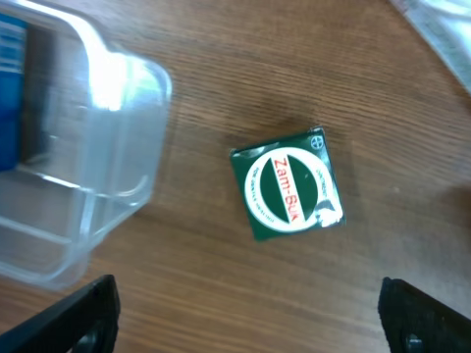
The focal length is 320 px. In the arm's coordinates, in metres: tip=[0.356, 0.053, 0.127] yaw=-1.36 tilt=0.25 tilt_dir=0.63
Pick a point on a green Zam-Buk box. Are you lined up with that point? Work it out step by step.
Green Zam-Buk box: at (283, 167)
Where the gripper would land: (275, 195)
Error right in the picture ≈ 0.004 m
Error up in the picture ≈ 0.019 m
Picture right, in the arm's axes = (cos(yaw), sin(yaw)) = (cos(-1.36), sin(-1.36)) = (0.209, -0.978)
Picture up, in the arm's axes = (-sin(yaw), cos(yaw)) = (0.978, 0.209)
Move = error right · picture right + error up · picture up = 0.004 · (0.209, -0.978) + 0.019 · (0.978, 0.209) = (0.019, 0.000) m
Goal = tip + move = (0.356, 0.053) + (0.019, 0.000) = (0.375, 0.053) m
Distance to move = √(0.019² + 0.000²) = 0.019 m
Lined up (within 0.02 m)? 0.019 < 0.02, so yes
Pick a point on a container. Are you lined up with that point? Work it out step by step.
Container: at (31, 215)
Where the gripper would land: (275, 195)
Error right in the picture ≈ -0.202 m
Error up in the picture ≈ -0.033 m
Picture right, in the arm's axes = (cos(yaw), sin(yaw)) = (cos(-1.36), sin(-1.36)) = (0.209, -0.978)
Picture up, in the arm's axes = (-sin(yaw), cos(yaw)) = (0.978, 0.209)
Move = error right · picture right + error up · picture up = -0.202 · (0.209, -0.978) + (-0.033) · (0.978, 0.209) = (-0.074, 0.191) m
Goal = tip + move = (0.356, 0.053) + (-0.074, 0.191) = (0.282, 0.244) m
Distance to move = √((-0.074)² + 0.191²) = 0.205 m
Lined up (within 0.02 m)? 0.205 ≥ 0.02, so no
